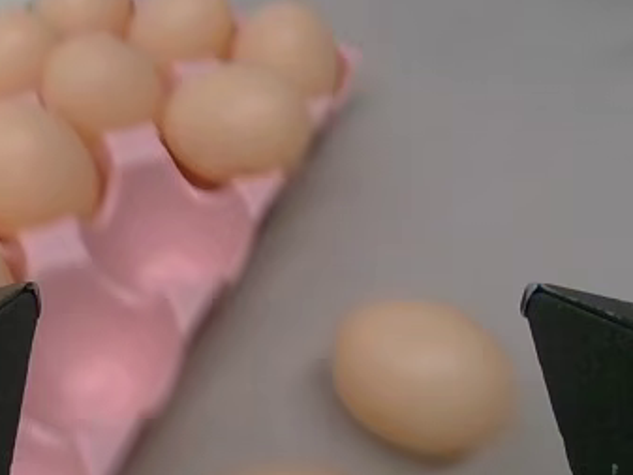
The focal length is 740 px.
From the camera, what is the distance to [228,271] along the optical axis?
0.640 feet

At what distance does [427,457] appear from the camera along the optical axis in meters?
0.188

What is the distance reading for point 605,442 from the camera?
3.50 inches

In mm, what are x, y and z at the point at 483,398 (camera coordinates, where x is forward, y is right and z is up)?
(180, 39, -38)

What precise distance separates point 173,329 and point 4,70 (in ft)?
0.380

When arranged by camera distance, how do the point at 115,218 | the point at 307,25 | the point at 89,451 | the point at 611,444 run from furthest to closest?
1. the point at 307,25
2. the point at 115,218
3. the point at 89,451
4. the point at 611,444

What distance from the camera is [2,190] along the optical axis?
0.194m

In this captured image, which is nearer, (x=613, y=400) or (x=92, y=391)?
(x=613, y=400)

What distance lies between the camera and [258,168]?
0.716ft

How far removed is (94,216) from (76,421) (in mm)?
62

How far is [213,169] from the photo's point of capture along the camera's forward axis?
21.6cm

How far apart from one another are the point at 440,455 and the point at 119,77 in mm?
144

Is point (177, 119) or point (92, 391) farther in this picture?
point (177, 119)

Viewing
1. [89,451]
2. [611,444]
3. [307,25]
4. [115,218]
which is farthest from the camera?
[307,25]

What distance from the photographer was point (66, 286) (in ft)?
0.611

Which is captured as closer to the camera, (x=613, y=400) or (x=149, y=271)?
(x=613, y=400)

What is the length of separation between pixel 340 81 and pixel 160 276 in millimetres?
104

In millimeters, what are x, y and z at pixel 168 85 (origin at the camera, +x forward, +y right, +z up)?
(242, -49, 50)

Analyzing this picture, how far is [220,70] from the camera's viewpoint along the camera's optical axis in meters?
0.218

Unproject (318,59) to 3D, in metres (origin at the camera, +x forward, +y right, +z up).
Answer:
(0.256, 0.000, 0.060)

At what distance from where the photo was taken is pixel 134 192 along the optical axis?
0.208m

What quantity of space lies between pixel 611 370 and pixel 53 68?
0.611 ft

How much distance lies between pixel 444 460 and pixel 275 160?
0.096 meters
